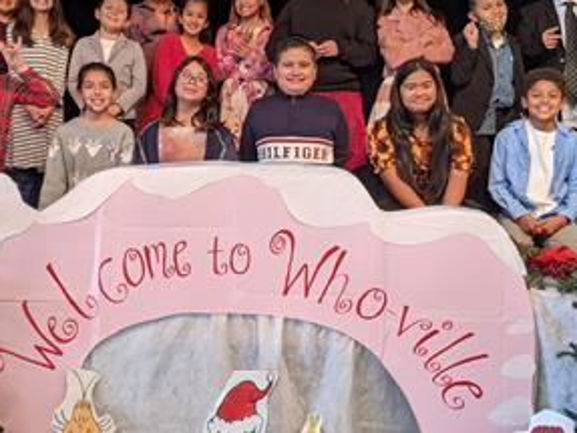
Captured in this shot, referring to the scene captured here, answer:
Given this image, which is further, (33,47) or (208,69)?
(33,47)

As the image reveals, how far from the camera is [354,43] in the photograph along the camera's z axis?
621cm

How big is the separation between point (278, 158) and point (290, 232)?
4.31ft

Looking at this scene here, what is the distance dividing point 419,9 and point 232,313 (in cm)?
339

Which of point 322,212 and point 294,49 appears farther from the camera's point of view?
point 294,49

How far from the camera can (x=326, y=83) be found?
6267 millimetres

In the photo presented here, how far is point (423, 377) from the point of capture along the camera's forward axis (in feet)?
11.9

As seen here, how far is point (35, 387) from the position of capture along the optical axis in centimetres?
362

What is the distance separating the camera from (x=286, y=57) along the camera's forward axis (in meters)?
5.05

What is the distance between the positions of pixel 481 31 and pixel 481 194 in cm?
89

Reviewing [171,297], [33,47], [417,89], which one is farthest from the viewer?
[33,47]

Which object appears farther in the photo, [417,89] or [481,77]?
[481,77]

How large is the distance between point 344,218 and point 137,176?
2.09ft

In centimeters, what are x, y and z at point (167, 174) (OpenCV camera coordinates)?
(-37, -13, 368)

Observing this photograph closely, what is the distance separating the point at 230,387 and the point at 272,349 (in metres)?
0.19

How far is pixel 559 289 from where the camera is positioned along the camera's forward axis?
3.68 metres

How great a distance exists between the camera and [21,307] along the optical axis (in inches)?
143

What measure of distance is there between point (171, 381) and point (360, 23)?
306 centimetres

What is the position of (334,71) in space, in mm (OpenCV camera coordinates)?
(237, -742, 6260)

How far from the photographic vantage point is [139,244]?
363 centimetres

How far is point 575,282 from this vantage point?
11.9ft

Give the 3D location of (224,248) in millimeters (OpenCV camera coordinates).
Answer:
(-191, 96, 3624)

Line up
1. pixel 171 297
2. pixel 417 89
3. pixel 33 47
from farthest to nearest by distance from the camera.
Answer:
pixel 33 47, pixel 417 89, pixel 171 297
